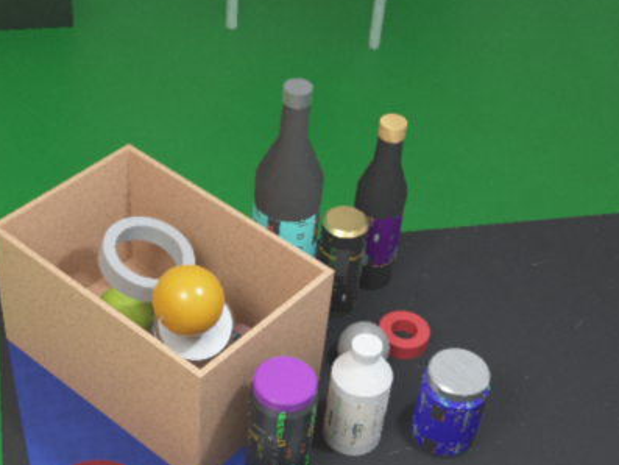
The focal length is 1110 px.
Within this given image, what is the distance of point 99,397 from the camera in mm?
1171

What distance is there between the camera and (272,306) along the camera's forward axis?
4.020ft

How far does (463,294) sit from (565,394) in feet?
0.607

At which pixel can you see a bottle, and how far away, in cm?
(357, 397), 111.0 cm

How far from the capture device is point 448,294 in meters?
1.373

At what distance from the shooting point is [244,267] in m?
1.224

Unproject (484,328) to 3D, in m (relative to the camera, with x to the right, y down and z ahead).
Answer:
(0.210, 0.116, 1.334)

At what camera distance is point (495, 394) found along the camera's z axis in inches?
49.45

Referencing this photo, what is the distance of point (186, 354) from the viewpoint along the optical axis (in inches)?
44.90

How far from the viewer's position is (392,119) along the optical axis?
1241 mm

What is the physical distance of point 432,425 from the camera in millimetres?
1153

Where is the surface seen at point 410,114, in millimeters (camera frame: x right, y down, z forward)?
(247, -286, 2735)
